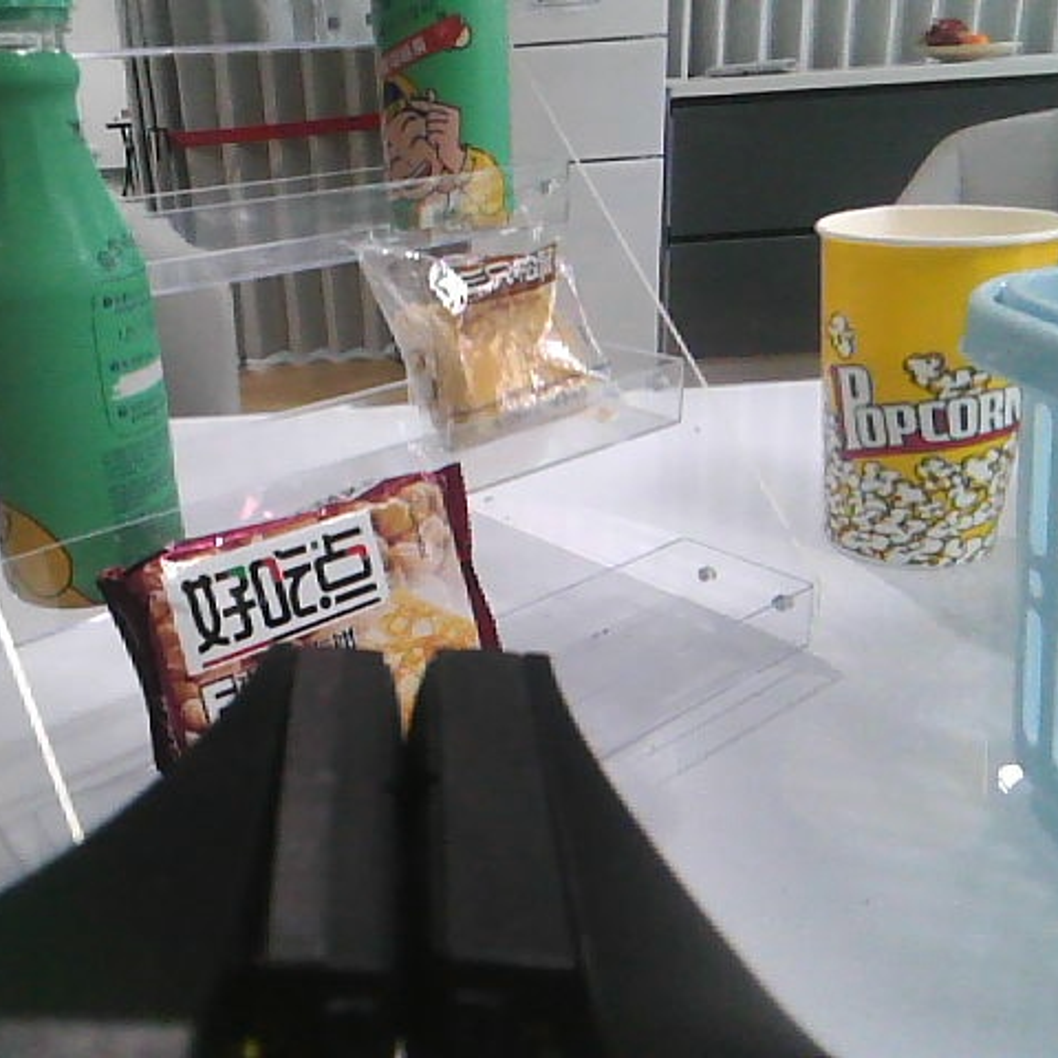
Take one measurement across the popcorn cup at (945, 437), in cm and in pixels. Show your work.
Physical size ≈ 20.1 cm
Opposite edges: (945, 203), (945, 567)
Apparent size = 567 − 203 = 364 px
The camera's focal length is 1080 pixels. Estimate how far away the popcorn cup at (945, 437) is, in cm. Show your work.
Distance from the camera = focal length × physical size / apparent size = 1080 × 20.1 / 364 = 59.6 cm
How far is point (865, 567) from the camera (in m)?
0.592
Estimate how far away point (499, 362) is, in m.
0.482
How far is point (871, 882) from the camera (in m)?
0.370
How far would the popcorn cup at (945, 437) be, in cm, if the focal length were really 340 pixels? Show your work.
Distance from the camera = focal length × physical size / apparent size = 340 × 20.1 / 364 = 18.8 cm
